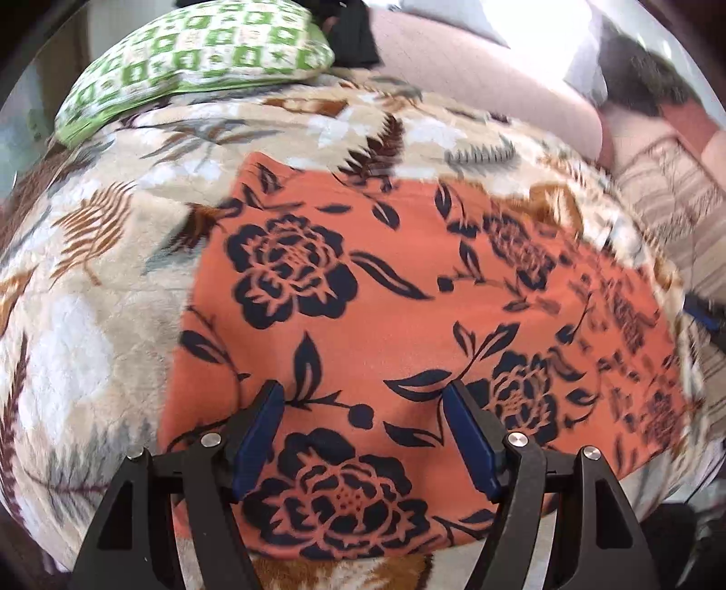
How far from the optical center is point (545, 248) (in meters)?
0.208

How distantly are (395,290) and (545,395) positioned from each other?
0.362 feet

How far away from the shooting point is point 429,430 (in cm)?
11.5

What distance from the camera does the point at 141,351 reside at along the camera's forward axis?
0.126m

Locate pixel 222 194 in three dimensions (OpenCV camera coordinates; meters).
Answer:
(-0.119, -0.100, 0.202)

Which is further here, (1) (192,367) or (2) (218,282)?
(2) (218,282)

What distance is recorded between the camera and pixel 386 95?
0.368 m

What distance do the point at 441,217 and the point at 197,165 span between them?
0.773ft

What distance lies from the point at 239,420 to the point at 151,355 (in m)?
0.094

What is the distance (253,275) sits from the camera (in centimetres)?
14.1

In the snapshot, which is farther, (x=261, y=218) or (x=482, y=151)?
(x=482, y=151)

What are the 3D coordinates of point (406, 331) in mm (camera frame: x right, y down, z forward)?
(23, 10, 139)

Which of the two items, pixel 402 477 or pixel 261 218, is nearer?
pixel 402 477

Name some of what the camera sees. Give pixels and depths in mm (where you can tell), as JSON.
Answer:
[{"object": "orange cloth", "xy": [386, 282], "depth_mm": 152}, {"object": "leaf-patterned blanket", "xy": [91, 318]}, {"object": "green-and-white patterned pillow", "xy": [195, 59]}]

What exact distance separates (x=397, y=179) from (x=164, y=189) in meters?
0.211

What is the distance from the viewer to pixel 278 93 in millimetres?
323

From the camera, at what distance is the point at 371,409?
11.8 centimetres

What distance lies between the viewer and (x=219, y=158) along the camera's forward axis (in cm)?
22.3
